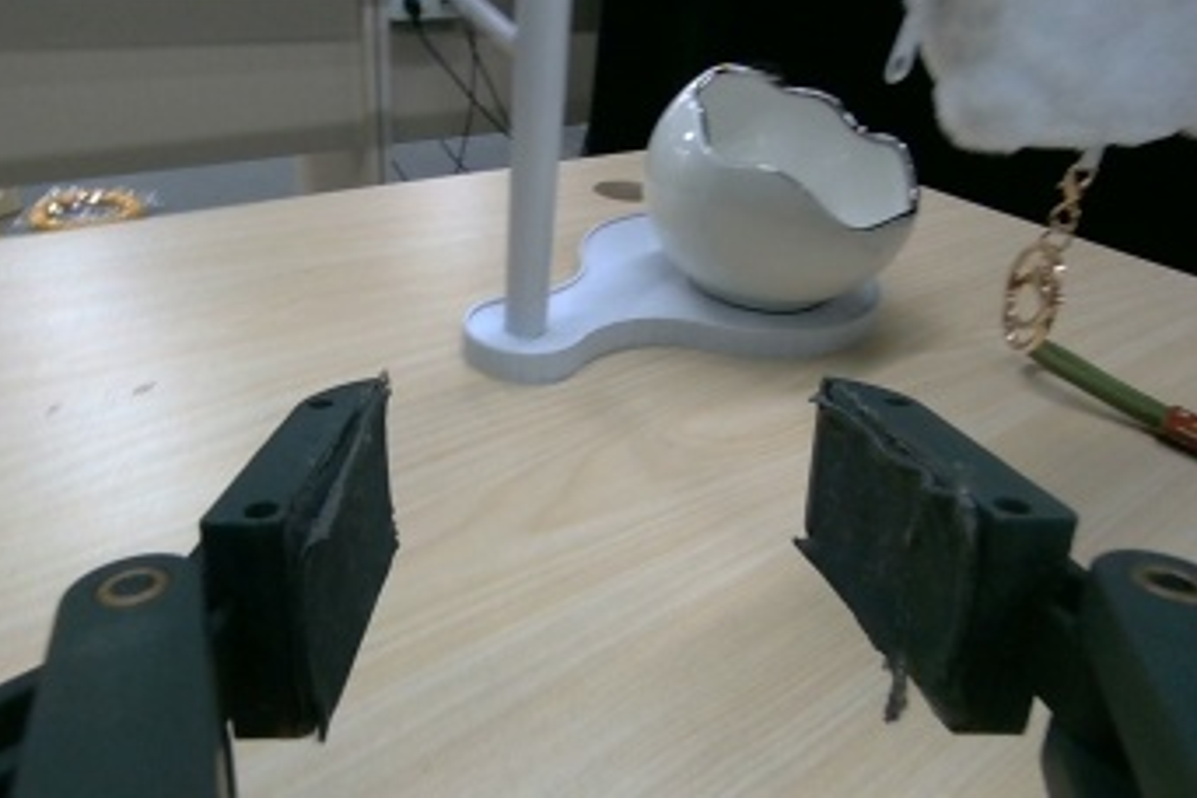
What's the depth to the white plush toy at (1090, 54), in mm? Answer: 212
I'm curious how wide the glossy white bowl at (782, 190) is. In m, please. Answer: 0.126
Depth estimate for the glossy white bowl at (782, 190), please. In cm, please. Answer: 32.6
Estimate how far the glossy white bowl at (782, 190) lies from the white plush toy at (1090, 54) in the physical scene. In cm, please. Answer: 12.6
